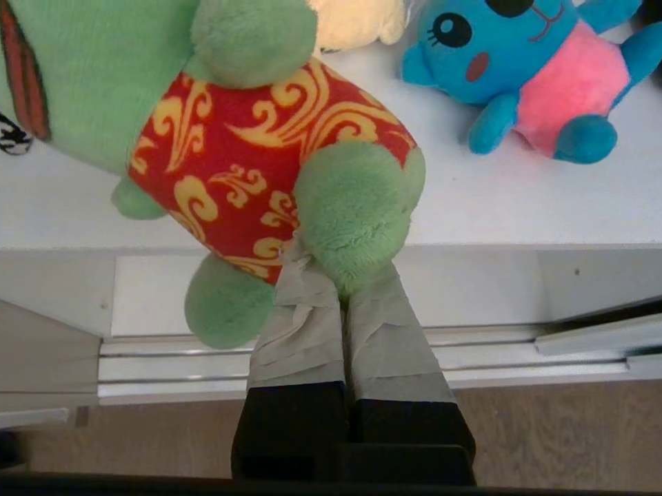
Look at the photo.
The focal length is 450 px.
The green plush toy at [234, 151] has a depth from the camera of 11.5 cm.
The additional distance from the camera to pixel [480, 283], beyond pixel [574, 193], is 48.1 cm.
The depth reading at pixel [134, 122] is 12.0 cm.
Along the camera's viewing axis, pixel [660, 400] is 94.2 cm out.
